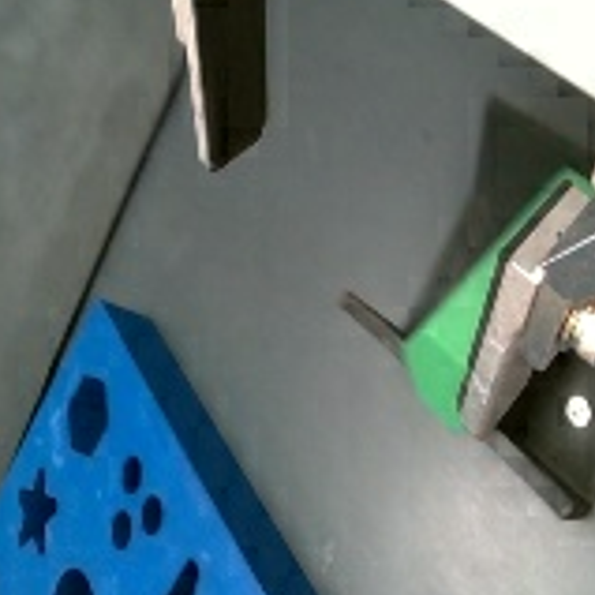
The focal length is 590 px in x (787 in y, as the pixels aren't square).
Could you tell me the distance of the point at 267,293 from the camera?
0.394 m

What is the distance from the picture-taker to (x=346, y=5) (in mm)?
403

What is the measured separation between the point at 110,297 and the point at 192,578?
20.4 cm

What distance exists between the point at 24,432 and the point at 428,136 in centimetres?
37.9

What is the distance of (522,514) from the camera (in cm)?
28.6

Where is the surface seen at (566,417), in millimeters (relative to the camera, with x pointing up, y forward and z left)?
(-43, 276, -130)

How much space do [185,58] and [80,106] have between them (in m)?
0.085

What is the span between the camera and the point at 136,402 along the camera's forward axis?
1.214ft

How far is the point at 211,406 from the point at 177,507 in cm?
7.4

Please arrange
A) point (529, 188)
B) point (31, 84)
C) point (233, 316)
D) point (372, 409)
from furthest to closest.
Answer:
point (31, 84)
point (233, 316)
point (372, 409)
point (529, 188)

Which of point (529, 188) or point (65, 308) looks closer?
point (529, 188)

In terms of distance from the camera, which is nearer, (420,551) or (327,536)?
(420,551)

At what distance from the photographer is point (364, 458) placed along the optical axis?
0.336m

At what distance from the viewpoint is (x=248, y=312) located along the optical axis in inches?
15.70

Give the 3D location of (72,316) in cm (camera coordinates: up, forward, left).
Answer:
(-1.2, 49.0, 18.6)

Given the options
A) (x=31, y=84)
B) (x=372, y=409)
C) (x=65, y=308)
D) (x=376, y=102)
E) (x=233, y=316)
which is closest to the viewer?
(x=372, y=409)

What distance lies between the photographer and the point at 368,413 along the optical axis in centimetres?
34.0

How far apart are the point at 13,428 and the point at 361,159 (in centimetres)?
34.0

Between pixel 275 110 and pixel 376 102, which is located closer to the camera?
pixel 376 102

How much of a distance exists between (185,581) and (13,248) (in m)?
0.258

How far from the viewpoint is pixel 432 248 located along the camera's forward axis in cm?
33.8

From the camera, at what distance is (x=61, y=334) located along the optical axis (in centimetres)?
48.9

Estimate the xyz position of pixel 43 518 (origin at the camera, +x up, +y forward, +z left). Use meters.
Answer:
(-0.122, 0.423, 0.187)
